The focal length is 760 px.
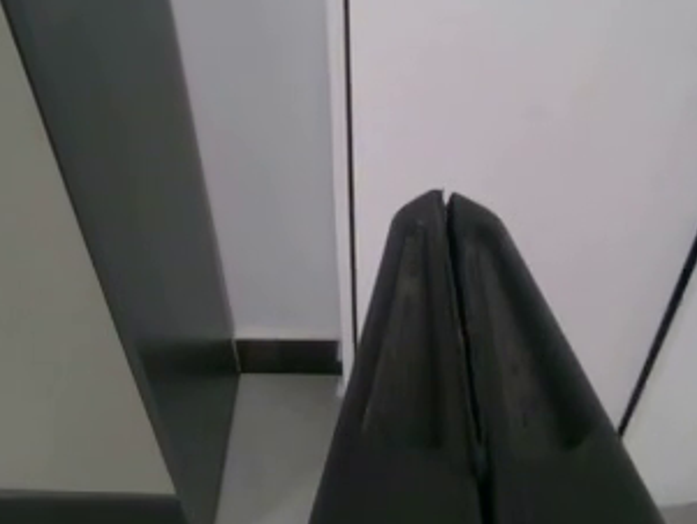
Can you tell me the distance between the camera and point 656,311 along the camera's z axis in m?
0.579

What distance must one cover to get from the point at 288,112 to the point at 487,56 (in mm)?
382

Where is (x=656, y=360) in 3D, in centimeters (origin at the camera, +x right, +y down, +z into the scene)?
(25.9, 8.3, 62.2)

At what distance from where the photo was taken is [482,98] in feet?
1.476

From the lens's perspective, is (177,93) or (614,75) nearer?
(614,75)

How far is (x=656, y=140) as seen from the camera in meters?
0.465

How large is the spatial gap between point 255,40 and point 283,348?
455 millimetres

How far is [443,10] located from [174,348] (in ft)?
1.540

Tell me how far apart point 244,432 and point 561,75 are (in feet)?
2.338

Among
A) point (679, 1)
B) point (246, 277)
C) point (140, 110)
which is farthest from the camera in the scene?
point (246, 277)

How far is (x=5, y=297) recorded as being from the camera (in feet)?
1.959

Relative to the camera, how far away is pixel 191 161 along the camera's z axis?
0.794 meters

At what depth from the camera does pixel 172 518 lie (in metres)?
0.858

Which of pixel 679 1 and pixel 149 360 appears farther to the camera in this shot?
pixel 149 360

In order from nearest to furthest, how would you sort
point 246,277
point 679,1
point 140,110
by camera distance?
point 679,1, point 140,110, point 246,277

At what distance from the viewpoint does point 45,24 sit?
458 millimetres

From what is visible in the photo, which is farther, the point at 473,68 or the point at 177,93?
the point at 177,93

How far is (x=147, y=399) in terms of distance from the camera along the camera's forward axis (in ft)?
2.272

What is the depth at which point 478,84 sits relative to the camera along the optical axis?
44.4 cm

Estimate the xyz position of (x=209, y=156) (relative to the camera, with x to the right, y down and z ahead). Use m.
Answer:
(-0.150, -0.114, 0.827)

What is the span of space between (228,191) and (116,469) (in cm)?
31.6

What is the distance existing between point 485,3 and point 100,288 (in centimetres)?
35.8

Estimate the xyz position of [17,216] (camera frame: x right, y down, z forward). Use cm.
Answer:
(-23.1, -3.2, 53.8)
